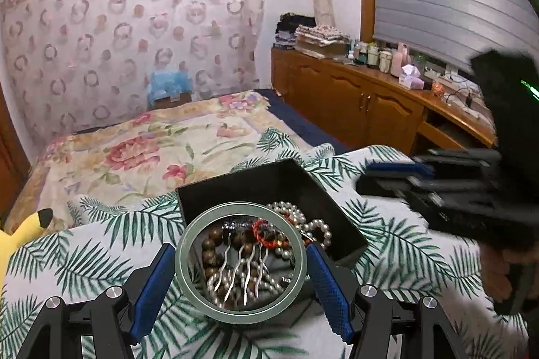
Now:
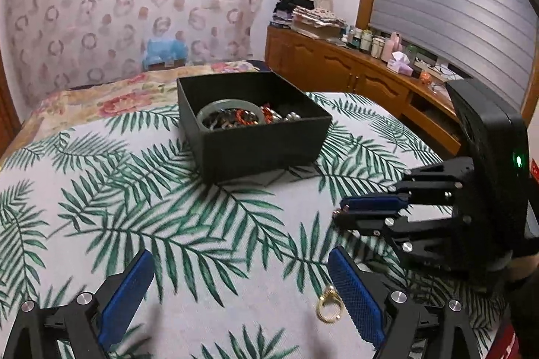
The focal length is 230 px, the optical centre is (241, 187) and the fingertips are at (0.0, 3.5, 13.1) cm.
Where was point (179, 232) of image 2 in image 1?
out of view
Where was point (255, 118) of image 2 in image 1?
[275, 233]
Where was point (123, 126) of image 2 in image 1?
[123, 235]
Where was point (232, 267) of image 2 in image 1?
out of view
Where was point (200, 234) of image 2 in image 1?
out of view
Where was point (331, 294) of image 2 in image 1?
out of view
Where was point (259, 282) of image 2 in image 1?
out of view
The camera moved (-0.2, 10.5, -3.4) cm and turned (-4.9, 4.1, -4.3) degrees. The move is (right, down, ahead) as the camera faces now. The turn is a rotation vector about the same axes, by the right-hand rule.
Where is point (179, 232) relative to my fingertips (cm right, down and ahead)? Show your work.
In image 1: out of view, so can't triangulate
Depth by eye ≈ 16.9 cm
Right of the camera ≈ -4.8 cm
Down from the camera ≈ 3.4 cm
From the fingertips = (right, down, depth) - fingertips = (-4.8, 3.4, 16.9) - (0.0, 3.5, 13.1) = (-4.8, -0.1, 3.8) cm
Would closing now pinch that exact spot? no
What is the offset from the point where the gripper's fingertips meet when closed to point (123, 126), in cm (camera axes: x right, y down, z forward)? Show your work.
In image 1: (123, 235)
Lens distortion: too large to triangulate
Depth by eye ≈ 26.5 cm
Right of the camera ≈ -15.6 cm
Down from the camera ≈ -8.0 cm
From the fingertips = (right, down, depth) - fingertips = (-15.6, -8.0, 26.5) - (0.0, 3.5, 13.1) = (-15.6, -11.5, 13.4) cm
Would closing now pinch that exact spot? no
